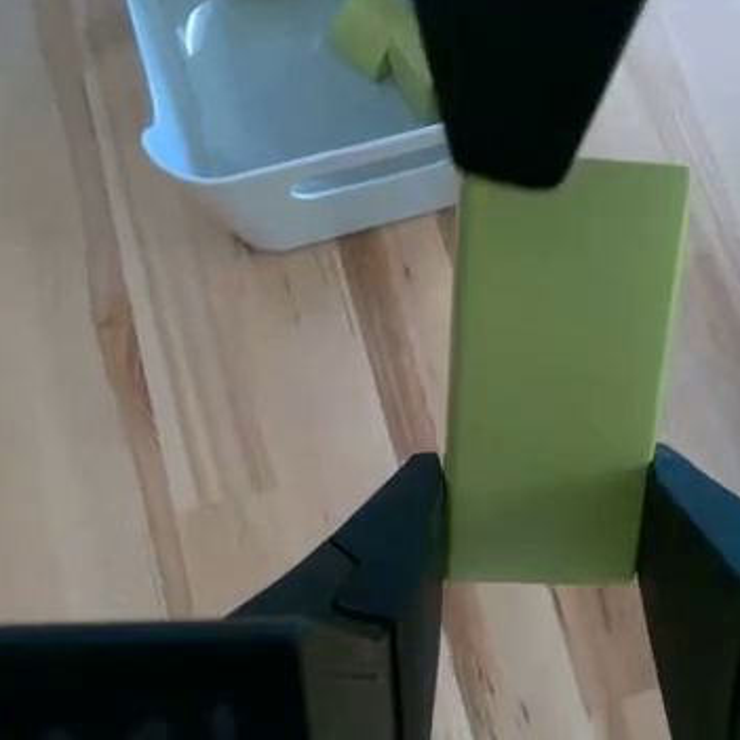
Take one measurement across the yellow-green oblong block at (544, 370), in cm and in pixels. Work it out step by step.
Physical size ~ 3.0 cm
Endpoints: (451, 365), (664, 378)
Size in pixels = sqrt((664 - 451)**2 + (378 - 365)**2) = 213 px
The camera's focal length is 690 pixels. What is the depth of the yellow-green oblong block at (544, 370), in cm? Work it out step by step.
Depth = focal length * physical size / size in pixels = 690 * 3.0 / 213 = 9.7 cm
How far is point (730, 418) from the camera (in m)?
0.29
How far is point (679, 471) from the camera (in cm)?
9.3
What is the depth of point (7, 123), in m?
0.29
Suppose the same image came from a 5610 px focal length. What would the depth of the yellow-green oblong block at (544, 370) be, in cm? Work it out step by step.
Depth = focal length * physical size / size in pixels = 5610 * 3.0 / 213 = 79.0 cm
